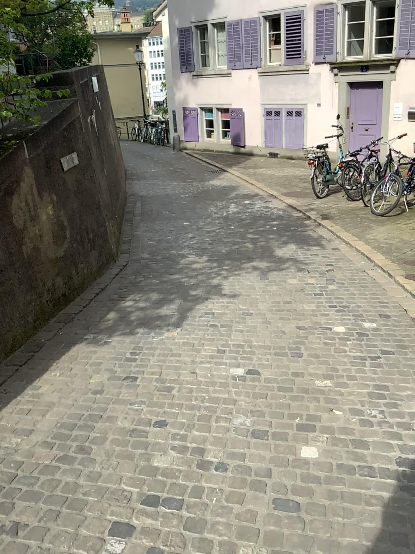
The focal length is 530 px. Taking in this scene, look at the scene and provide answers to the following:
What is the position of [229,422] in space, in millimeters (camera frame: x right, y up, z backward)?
(120, -778, -2852)

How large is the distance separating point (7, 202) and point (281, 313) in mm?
2342

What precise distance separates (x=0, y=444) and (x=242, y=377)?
1.45 metres

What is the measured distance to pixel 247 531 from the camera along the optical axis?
208 cm

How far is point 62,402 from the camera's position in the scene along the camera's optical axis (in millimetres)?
3056

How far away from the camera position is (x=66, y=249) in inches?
192

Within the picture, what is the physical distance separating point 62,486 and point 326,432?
132cm

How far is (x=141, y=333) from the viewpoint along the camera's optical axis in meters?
4.09

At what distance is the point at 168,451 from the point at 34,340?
5.84 ft

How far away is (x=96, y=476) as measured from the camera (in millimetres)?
2392

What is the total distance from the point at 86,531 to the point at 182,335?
2.06m

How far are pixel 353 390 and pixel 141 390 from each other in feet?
4.19

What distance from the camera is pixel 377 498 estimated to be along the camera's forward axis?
226 centimetres

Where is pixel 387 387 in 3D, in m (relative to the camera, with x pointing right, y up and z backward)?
(1.10, -0.67, -3.21)

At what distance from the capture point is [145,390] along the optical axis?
3201mm

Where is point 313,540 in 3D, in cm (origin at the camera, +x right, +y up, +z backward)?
(40, -100, -203)

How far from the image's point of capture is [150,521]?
2.12 meters

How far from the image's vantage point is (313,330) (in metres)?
4.10
